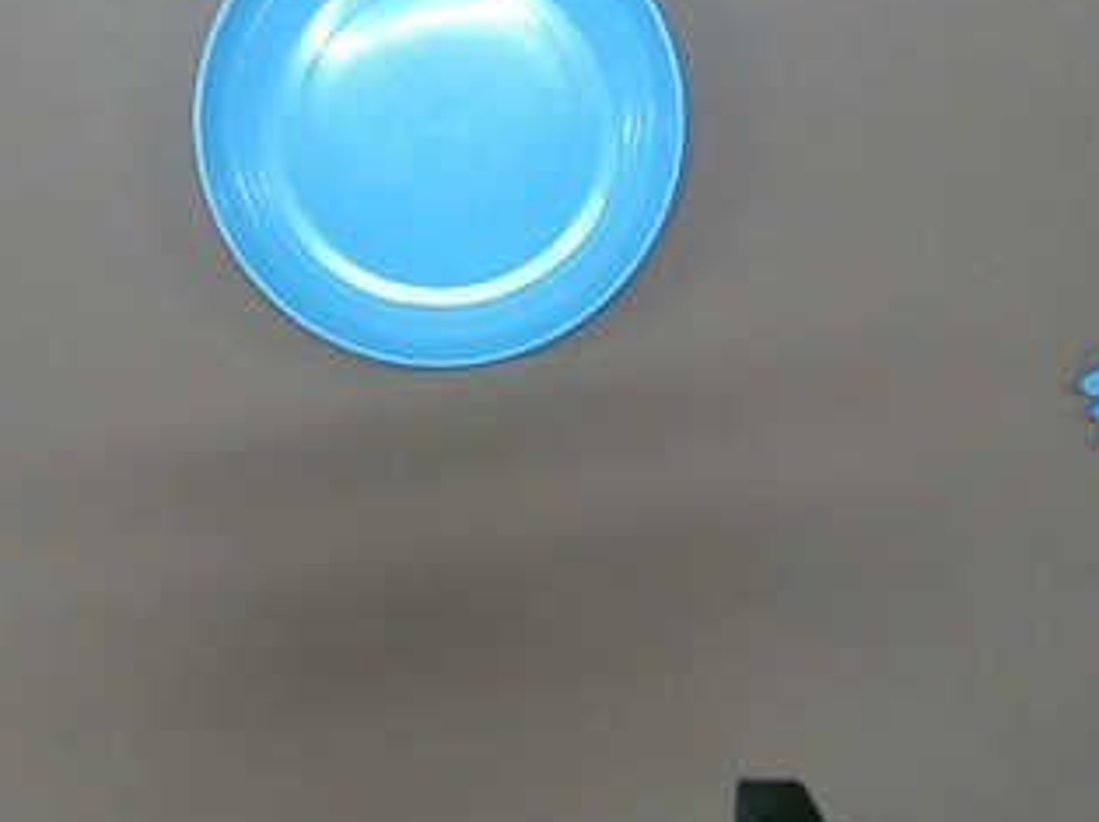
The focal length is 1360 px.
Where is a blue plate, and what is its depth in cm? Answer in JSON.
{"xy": [439, 92], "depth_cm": 56.3}
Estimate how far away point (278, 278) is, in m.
0.561
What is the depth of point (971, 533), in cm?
59.0
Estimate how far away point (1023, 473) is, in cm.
58.7
